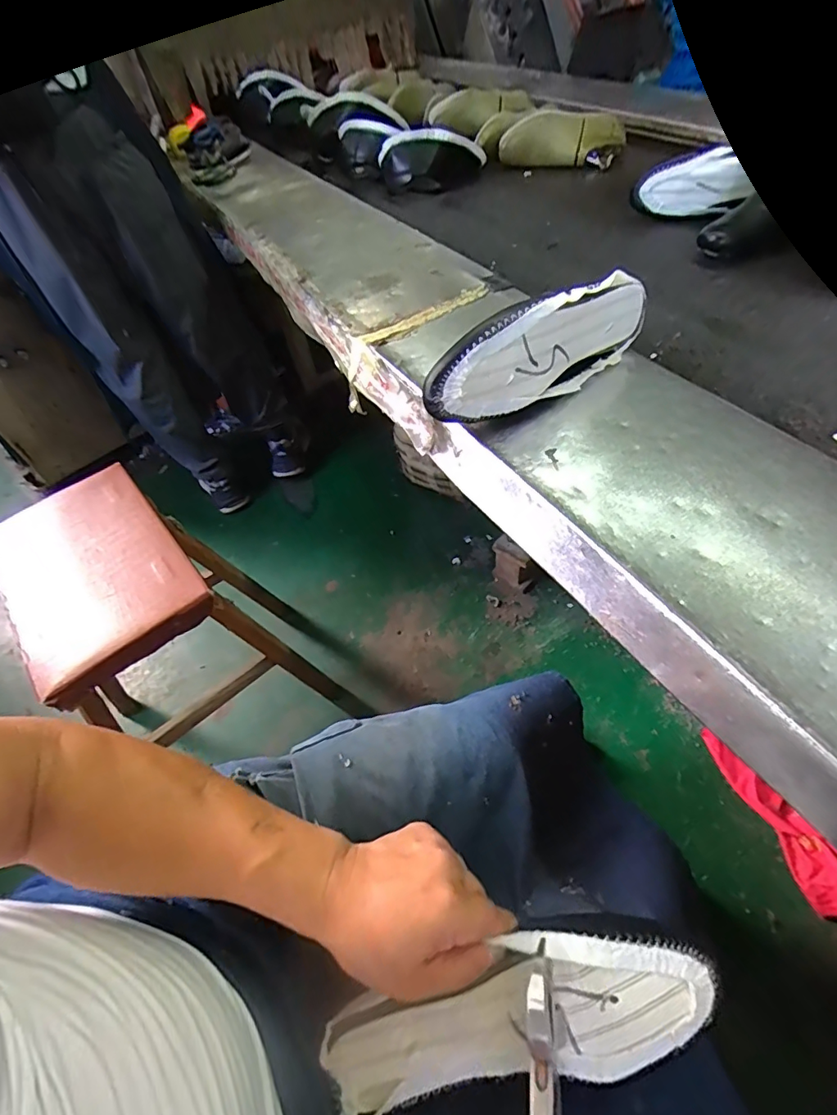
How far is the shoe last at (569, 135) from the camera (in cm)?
113.2
